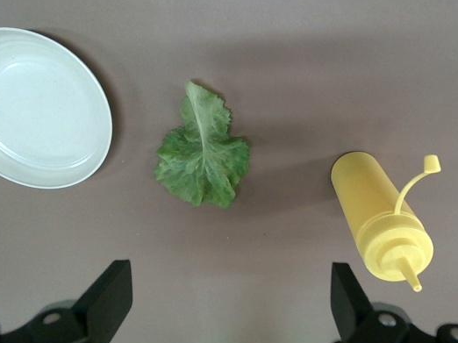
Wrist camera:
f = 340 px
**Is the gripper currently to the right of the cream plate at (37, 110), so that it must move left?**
Yes.

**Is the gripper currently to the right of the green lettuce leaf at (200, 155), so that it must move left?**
Yes.

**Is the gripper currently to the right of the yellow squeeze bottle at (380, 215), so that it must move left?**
No.

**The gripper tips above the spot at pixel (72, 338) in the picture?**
Yes.

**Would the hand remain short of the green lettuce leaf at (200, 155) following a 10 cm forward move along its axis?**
Yes.

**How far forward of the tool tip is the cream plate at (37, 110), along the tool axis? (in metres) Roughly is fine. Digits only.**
0.27

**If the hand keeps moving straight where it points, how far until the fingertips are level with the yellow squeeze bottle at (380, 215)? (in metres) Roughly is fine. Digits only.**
0.15

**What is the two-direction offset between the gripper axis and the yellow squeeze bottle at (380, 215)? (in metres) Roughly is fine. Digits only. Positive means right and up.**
[0.13, -0.02]

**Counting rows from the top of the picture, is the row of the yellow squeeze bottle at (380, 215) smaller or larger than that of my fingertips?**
Smaller.

